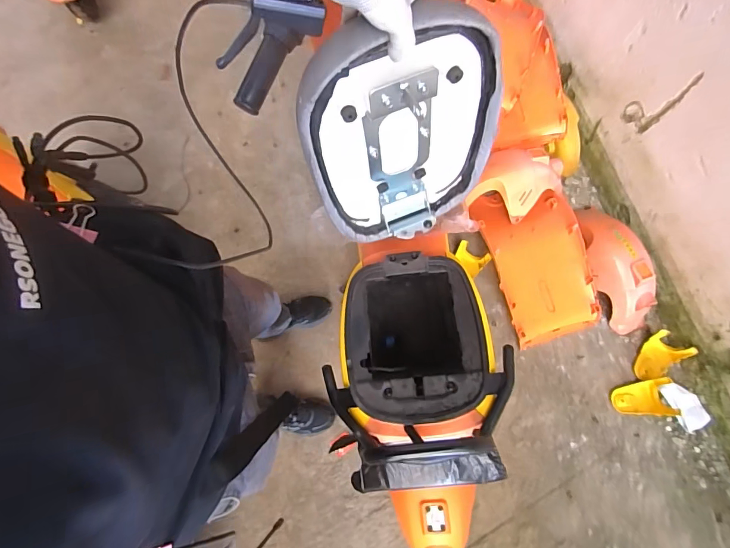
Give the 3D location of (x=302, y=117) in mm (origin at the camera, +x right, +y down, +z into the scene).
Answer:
(-72, -180, 457)

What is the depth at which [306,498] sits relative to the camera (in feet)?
3.947

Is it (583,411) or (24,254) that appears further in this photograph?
(583,411)

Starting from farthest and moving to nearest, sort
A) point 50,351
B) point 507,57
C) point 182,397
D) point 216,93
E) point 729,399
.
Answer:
point 216,93, point 507,57, point 729,399, point 182,397, point 50,351

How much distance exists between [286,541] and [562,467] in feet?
2.872

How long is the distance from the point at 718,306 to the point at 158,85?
6.859 ft

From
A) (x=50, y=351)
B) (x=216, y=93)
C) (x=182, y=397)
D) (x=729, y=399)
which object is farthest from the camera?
(x=216, y=93)

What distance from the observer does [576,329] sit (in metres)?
1.360

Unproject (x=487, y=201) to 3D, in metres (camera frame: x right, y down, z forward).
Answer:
(0.451, -0.265, 1.457)

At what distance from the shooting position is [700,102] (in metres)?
1.045

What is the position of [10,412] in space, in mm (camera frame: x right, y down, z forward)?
(-158, 62, 178)

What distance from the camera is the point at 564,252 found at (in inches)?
52.37

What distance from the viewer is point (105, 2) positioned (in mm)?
1792

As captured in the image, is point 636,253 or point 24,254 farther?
point 636,253

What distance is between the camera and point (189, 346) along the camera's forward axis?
0.345m

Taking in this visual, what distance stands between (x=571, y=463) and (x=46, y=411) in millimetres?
1424

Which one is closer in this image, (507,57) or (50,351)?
(50,351)

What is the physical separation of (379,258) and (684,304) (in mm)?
1071

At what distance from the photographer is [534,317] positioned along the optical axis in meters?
1.332

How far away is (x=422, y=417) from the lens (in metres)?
0.674

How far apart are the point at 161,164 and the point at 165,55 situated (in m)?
0.534

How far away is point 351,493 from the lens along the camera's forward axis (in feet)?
3.972

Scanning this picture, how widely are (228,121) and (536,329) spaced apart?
1.422 metres
